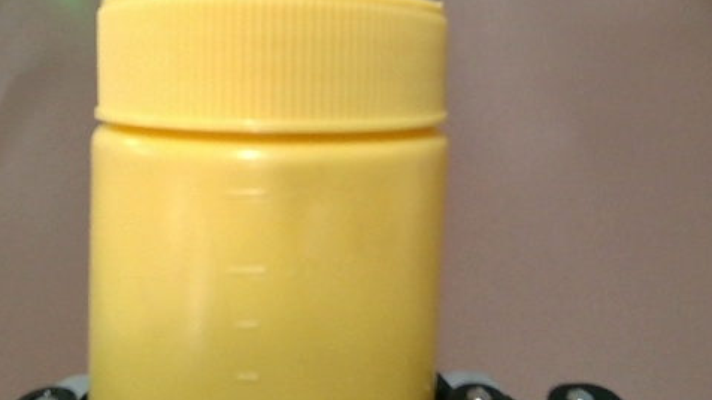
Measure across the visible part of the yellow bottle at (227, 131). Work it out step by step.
Physical span ≈ 5.7 cm
Edge pixels: (97, 130), (442, 135)
Span in the image = sqrt((442 - 97)^2 + (135 - 130)^2) = 345 px
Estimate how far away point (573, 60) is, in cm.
51.9
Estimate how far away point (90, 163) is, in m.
0.605
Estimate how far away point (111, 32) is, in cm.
9.2
